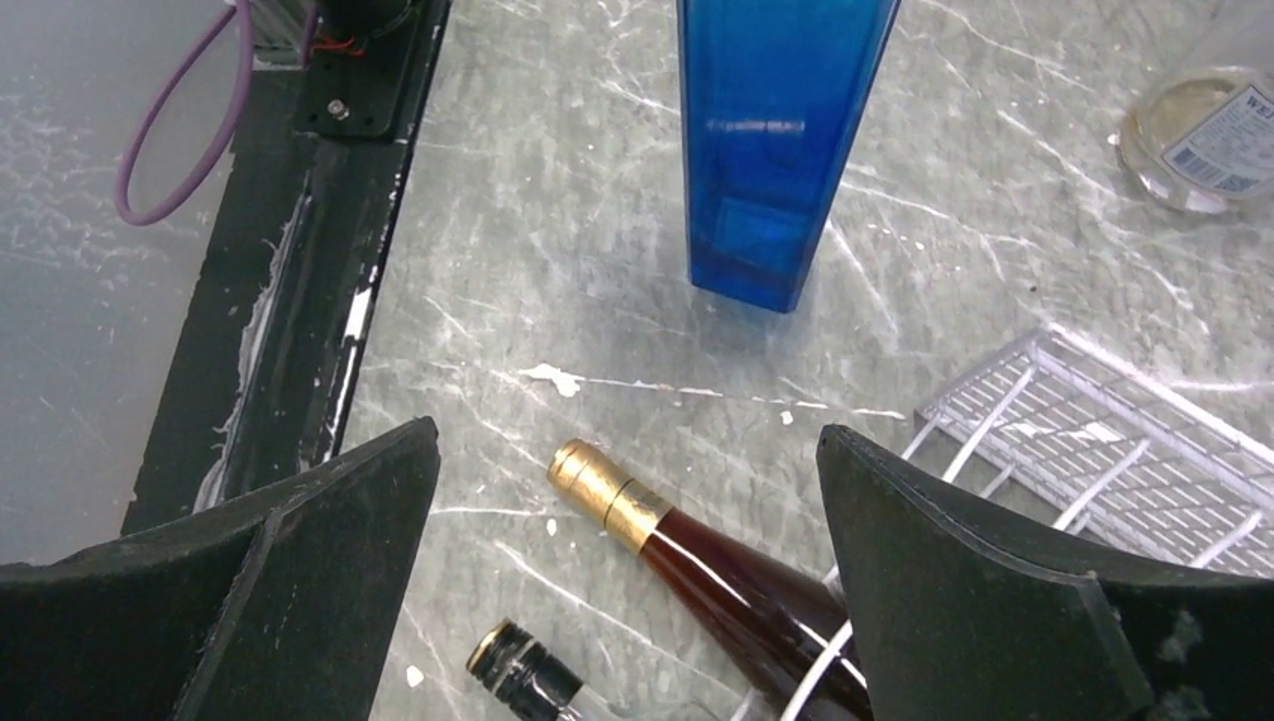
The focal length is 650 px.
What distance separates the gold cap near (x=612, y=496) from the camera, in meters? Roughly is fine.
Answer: 0.32
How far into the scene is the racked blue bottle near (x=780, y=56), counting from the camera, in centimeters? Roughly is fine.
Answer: 18
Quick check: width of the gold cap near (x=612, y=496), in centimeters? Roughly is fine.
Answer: 3
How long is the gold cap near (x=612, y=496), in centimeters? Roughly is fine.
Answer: 6
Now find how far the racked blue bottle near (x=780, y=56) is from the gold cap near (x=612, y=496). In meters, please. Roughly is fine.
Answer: 0.21
